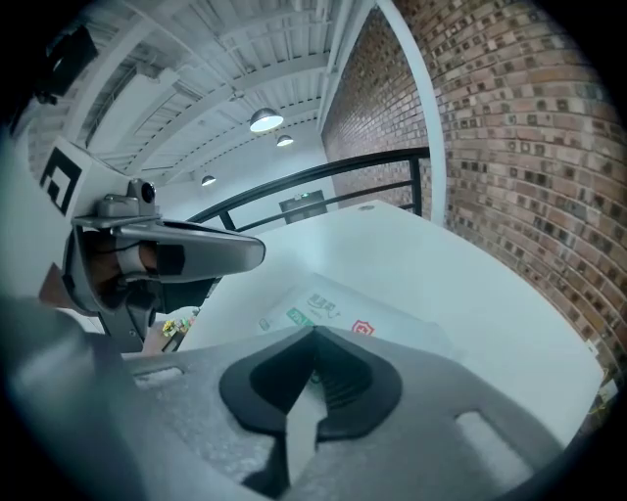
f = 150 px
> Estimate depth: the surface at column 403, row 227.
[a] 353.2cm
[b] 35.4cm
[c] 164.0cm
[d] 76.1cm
[b]
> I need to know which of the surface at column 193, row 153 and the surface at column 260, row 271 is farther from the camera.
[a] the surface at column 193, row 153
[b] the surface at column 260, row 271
[a]
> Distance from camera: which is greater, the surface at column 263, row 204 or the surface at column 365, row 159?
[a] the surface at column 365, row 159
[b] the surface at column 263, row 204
[b]
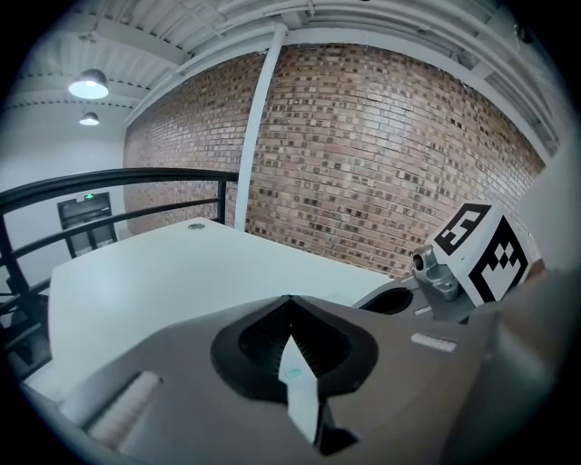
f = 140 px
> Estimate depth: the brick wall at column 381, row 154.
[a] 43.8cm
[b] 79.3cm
[b]
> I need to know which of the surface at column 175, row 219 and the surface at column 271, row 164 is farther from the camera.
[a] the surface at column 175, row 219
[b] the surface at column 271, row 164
[a]
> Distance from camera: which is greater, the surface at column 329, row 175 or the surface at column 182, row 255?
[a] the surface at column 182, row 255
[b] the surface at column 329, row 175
[b]
